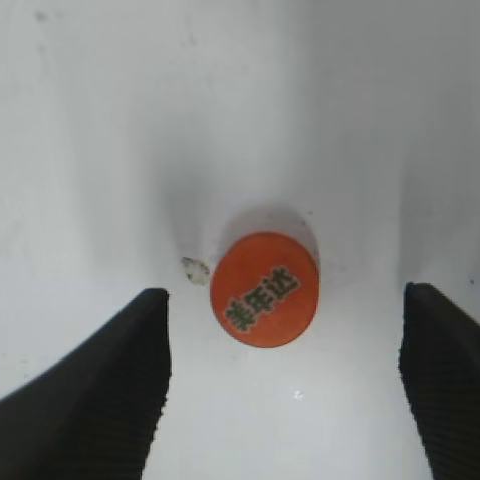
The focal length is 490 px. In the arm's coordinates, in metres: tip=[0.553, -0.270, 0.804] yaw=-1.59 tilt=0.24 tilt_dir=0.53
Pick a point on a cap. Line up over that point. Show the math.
Cap: pixel (266, 289)
Where the gripper would land: (289, 316)
Error right in the image ≈ -0.005 m
Error up in the image ≈ 0.007 m
Image right, in the arm's axes = (cos(yaw), sin(yaw)) = (cos(-1.59), sin(-1.59)) = (-0.019, -1.000)
Image up, in the arm's axes = (-sin(yaw), cos(yaw)) = (1.000, -0.019)
Move = error right · image right + error up · image up = -0.005 · (-0.019, -1.000) + 0.007 · (1.000, -0.019) = (0.007, 0.005) m
Target = tip + move = (0.553, -0.270) + (0.007, 0.005) = (0.560, -0.265) m
Length of the move = √(0.007² + 0.005²) = 0.009 m
Lined up before moving (within 0.02 m)? 0.009 < 0.02, so yes
